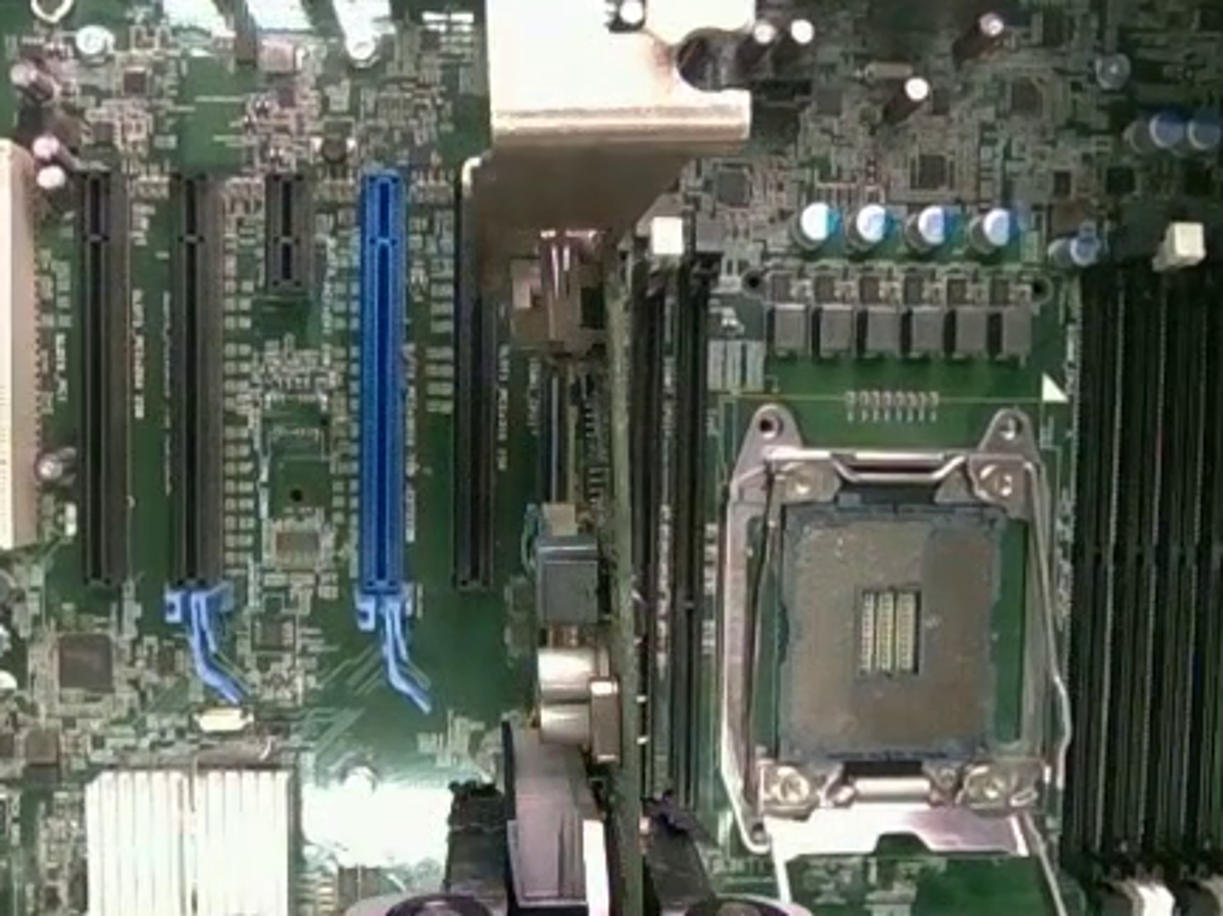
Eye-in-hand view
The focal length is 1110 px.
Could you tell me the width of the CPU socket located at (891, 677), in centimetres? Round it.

8 centimetres

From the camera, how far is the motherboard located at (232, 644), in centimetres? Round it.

25 centimetres

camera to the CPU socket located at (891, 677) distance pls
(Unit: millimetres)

255 millimetres

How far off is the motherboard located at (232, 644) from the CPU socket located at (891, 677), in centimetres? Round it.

15 centimetres

